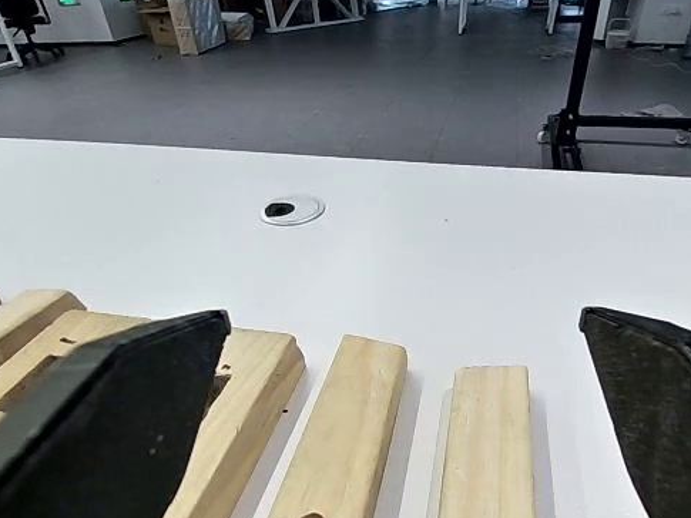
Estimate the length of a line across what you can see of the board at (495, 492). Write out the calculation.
Physical size ≈ 3.3 cm
Opposite edges: (442, 492), (532, 492)
Size in the image = 532 - 442 = 90 px
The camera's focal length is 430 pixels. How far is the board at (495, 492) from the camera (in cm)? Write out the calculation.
Depth = focal length × physical size / size in the image = 430 × 3.3 / 90 = 15.8 cm
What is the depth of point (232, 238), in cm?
36.4
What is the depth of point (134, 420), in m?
0.066
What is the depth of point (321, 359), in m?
0.249
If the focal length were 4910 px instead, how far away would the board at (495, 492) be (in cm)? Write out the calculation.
Depth = focal length × physical size / size in the image = 4910 × 3.3 / 90 = 180.0 cm
